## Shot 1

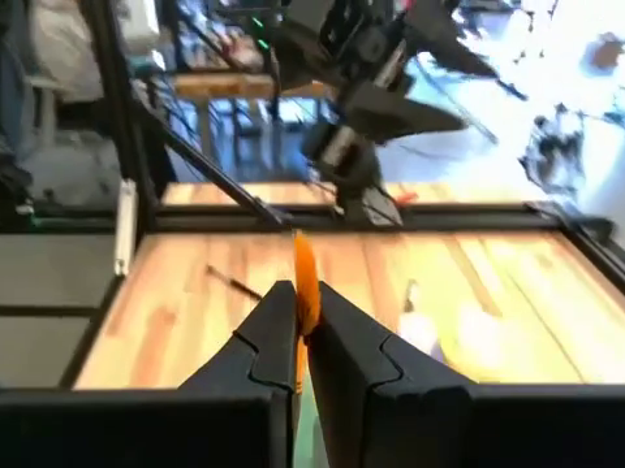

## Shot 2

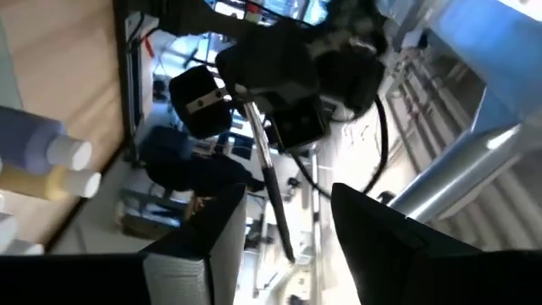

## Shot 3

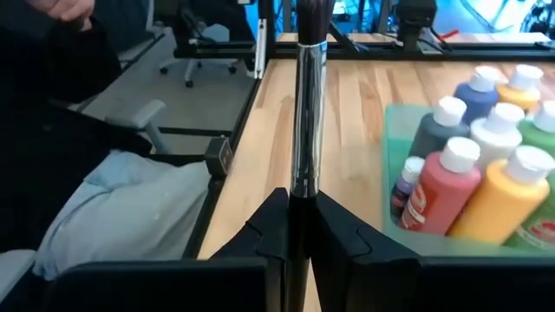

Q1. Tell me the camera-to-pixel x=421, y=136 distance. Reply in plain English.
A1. Close to 33.2 cm.

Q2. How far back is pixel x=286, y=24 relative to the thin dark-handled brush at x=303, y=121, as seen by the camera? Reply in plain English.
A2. 165.5 cm.

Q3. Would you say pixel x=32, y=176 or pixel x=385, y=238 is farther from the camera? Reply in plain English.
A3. Probably pixel x=32, y=176.

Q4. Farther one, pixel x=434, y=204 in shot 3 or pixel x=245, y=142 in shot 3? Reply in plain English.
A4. Looks like pixel x=245, y=142 in shot 3.

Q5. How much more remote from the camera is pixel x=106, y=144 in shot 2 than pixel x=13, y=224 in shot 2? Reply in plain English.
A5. Pixel x=106, y=144 in shot 2 sits 46.8 cm further back.

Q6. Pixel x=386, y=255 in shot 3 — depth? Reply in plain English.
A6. Estimated at 6.0 cm.

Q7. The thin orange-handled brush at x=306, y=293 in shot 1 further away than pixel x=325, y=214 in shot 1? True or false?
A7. false

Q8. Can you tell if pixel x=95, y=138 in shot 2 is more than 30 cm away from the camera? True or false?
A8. true

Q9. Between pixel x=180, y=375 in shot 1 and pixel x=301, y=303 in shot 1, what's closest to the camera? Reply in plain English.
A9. Pixel x=301, y=303 in shot 1 is nearer the lens.

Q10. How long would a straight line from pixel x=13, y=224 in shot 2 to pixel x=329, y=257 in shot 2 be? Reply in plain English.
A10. Approximately 394.0 cm.

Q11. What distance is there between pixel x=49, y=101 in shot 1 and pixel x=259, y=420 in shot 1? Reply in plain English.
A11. Straight line: 224.0 cm.

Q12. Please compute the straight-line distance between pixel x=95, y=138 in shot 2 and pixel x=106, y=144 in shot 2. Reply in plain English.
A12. About 6.4 cm, straight-line.

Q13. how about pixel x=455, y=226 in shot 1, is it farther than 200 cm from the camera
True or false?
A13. false

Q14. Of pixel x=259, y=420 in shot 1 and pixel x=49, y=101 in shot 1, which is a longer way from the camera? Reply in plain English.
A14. I'd go with pixel x=49, y=101 in shot 1.

